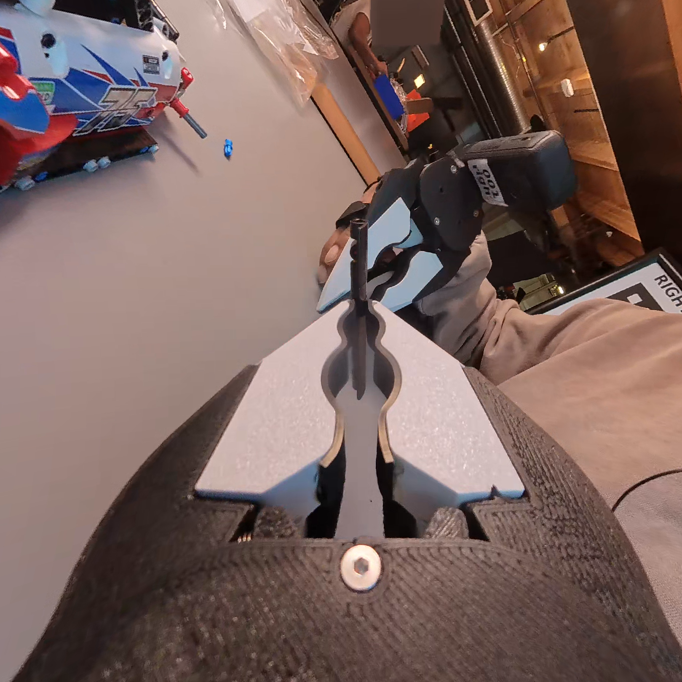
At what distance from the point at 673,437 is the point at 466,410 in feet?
0.768

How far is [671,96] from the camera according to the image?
277.8cm

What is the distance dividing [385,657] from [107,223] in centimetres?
17.1

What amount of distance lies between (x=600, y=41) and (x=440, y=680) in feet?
16.253

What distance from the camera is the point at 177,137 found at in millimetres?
216

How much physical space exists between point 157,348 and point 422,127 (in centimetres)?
453.6

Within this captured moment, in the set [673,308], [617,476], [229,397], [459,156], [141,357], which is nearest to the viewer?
[229,397]

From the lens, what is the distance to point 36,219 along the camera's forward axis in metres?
0.125

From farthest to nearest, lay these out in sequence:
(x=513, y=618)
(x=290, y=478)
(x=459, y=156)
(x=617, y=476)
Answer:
1. (x=459, y=156)
2. (x=617, y=476)
3. (x=290, y=478)
4. (x=513, y=618)

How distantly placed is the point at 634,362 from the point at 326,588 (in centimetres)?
34.2

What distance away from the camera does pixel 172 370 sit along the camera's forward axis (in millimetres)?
141

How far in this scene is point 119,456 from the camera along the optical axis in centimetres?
11.2

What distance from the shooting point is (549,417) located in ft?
0.875

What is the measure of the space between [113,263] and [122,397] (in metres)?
0.057

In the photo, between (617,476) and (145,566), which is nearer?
(145,566)

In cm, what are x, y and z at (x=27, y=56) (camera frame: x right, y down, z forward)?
(-8.6, -7.9, 9.9)

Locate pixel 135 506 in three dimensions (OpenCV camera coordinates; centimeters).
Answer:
(-3.7, 3.0, 6.5)

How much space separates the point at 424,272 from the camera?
26.4 centimetres

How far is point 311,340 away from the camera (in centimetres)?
10.7

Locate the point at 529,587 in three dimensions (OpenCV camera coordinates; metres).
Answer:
(0.027, 0.035, 0.047)

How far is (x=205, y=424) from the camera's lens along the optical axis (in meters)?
0.081
